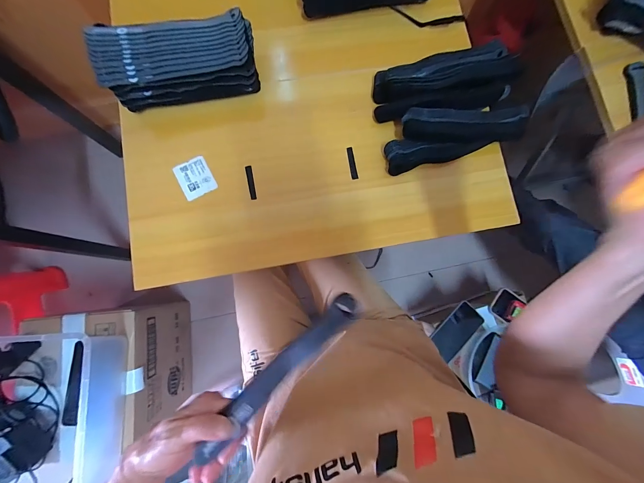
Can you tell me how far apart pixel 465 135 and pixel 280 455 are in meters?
0.455

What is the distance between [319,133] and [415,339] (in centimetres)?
36.1

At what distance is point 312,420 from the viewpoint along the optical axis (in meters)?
0.258

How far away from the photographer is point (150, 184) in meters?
0.415

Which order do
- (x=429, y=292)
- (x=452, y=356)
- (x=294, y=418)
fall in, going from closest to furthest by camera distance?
(x=294, y=418), (x=452, y=356), (x=429, y=292)

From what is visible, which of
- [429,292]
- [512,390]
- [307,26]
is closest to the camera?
[512,390]

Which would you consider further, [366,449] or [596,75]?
[596,75]

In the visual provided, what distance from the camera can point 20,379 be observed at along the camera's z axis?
0.573 m

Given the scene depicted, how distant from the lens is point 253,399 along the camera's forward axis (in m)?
0.256

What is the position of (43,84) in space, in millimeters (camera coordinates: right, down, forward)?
(-667, -376, 674)

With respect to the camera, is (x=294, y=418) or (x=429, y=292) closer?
(x=294, y=418)

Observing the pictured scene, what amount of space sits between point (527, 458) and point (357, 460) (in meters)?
0.114

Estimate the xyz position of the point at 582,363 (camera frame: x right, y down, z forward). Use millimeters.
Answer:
(243, 113, 262)

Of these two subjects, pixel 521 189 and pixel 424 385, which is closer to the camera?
pixel 424 385

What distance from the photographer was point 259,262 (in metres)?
0.433

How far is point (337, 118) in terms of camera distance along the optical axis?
0.460 meters

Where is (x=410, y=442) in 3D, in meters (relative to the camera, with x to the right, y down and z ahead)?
(0.067, 0.152, 0.212)

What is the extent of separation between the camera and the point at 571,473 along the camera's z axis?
0.571 feet

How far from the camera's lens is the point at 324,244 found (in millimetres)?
445

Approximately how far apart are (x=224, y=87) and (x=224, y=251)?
249mm

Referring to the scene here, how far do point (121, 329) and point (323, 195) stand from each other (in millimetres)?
534

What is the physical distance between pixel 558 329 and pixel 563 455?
110 millimetres

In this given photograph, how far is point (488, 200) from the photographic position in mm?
450
